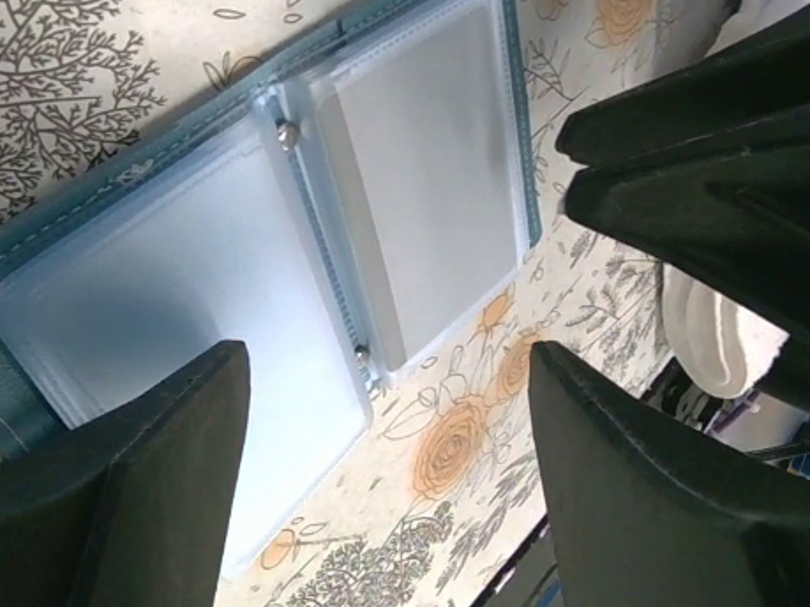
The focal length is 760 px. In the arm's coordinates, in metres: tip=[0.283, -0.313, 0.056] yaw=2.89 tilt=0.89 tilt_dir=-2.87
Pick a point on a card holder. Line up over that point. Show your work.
Card holder: pixel (313, 226)
Spot straight below the gripper: (279, 287)
Offset right in the picture ≈ 0.012 m
Offset up in the picture ≈ 0.010 m
Picture right, in the arm's axes = (cos(yaw), sin(yaw)) = (cos(2.89), sin(2.89)) = (-0.969, 0.249)
Picture up, in the arm's axes = (-sin(yaw), cos(yaw)) = (-0.249, -0.969)
Move = offset right * picture right + offset up * picture up = 0.012 * (-0.969, 0.249) + 0.010 * (-0.249, -0.969) = (-0.014, -0.007) m
Target = tip + move = (0.283, -0.313) + (-0.014, -0.007) = (0.269, -0.320) m
Distance to move = sqrt((-0.014)^2 + (-0.007)^2) = 0.016 m
Already lined up (within 0.02 m)? 0.016 < 0.02, so yes
